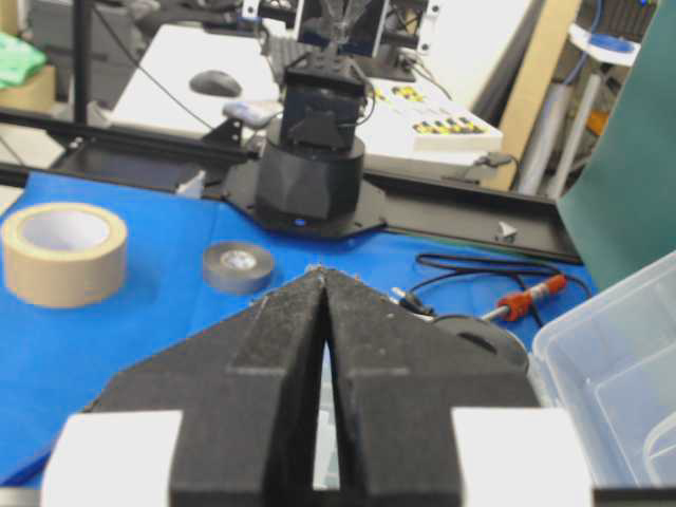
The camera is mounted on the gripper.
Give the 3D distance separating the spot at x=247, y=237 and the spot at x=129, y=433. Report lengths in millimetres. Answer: 708
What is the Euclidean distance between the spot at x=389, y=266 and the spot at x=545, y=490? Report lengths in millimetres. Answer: 670
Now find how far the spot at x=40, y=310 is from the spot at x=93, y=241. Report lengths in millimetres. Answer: 87
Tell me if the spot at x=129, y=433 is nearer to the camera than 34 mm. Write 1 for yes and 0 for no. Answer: 0
